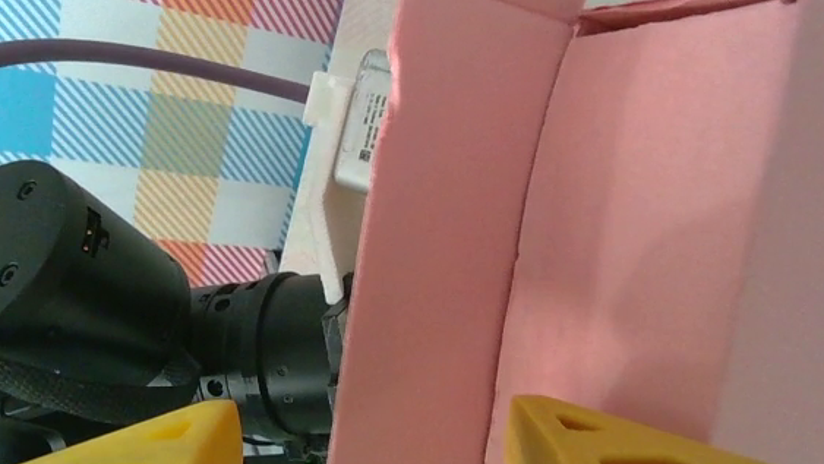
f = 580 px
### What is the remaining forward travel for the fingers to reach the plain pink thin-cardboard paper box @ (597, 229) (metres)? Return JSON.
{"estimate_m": 0.023}

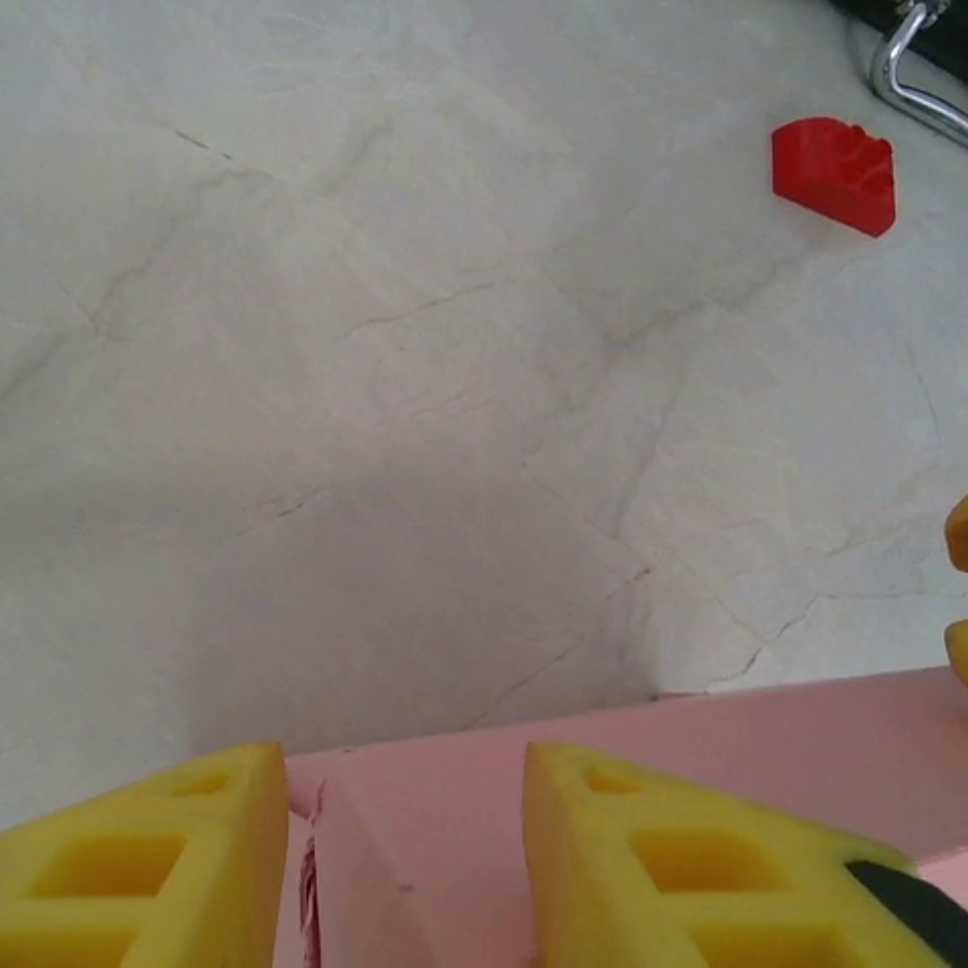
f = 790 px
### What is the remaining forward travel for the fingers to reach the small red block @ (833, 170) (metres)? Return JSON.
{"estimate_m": 0.286}

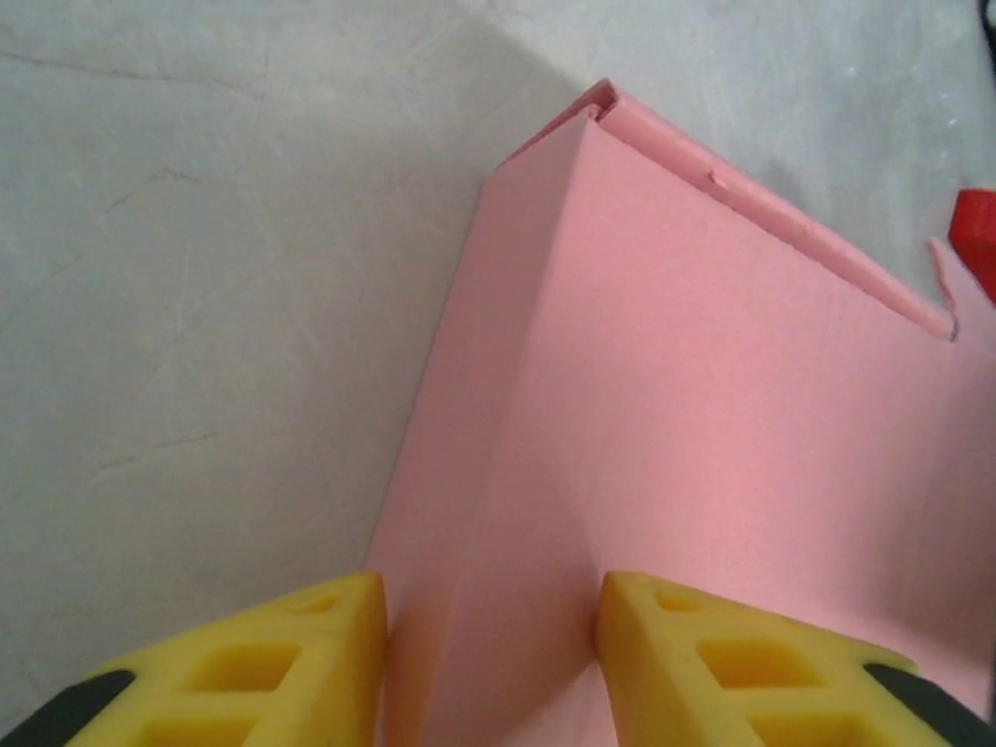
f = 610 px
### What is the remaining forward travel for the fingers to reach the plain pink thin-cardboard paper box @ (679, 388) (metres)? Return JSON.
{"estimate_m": 0.022}

